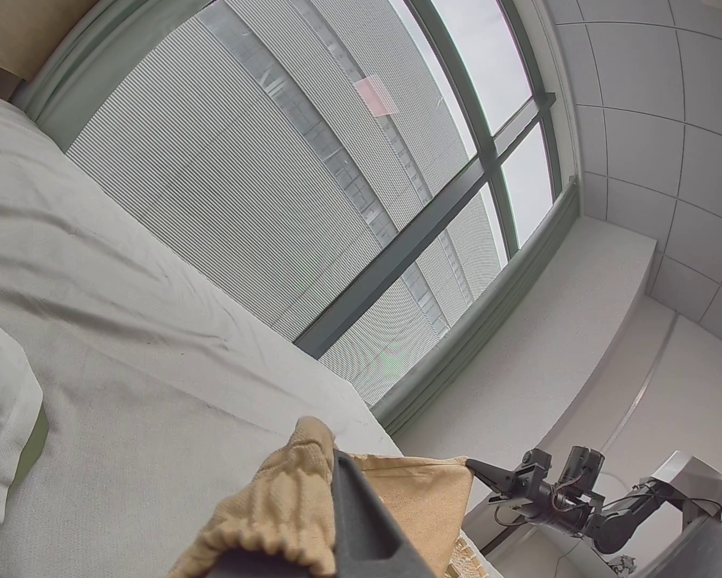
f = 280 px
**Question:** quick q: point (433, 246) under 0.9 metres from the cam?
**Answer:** No

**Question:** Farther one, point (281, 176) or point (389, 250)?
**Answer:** point (389, 250)

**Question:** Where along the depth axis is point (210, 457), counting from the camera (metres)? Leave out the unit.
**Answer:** 0.27

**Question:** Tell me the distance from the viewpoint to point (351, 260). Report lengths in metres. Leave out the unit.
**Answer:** 1.42

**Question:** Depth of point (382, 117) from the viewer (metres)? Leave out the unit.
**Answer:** 1.20

